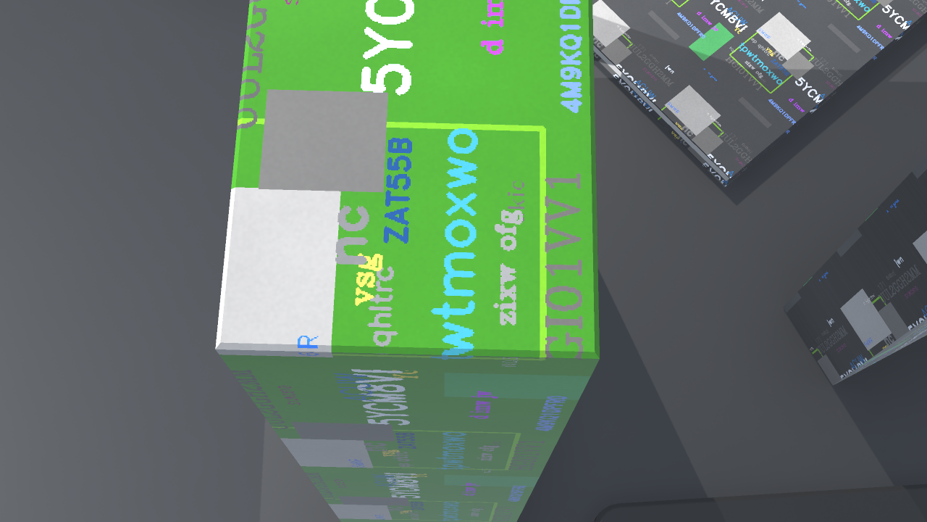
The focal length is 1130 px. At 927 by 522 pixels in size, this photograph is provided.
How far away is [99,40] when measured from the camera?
0.51 meters

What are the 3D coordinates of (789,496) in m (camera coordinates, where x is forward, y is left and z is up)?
(0.434, -0.125, -0.091)

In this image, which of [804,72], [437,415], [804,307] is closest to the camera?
[437,415]

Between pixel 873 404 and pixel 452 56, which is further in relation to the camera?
pixel 873 404

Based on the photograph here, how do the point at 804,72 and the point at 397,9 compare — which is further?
the point at 804,72

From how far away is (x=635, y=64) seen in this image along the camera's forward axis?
494 millimetres

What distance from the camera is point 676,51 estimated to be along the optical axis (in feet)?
1.63

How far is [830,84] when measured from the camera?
49.2cm

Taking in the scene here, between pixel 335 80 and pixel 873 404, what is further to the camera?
pixel 873 404

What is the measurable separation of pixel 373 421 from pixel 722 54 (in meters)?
0.34

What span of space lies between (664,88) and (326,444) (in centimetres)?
30.5

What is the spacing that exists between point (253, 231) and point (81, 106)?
1.180 feet

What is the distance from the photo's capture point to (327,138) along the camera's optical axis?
0.17 metres

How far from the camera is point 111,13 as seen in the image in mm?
510

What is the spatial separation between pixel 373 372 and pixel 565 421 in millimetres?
47

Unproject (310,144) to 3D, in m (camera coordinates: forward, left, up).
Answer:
(0.172, 0.023, 0.018)

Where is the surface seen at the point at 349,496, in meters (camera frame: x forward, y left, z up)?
(0.303, 0.031, -0.063)

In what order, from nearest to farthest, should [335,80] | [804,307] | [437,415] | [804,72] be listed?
[335,80] < [437,415] < [804,307] < [804,72]

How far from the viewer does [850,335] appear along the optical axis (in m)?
0.42

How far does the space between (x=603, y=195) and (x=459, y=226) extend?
0.32 m

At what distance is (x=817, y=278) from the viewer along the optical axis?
427mm

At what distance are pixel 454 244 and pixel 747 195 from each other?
34.2 centimetres

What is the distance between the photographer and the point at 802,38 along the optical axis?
0.50 metres
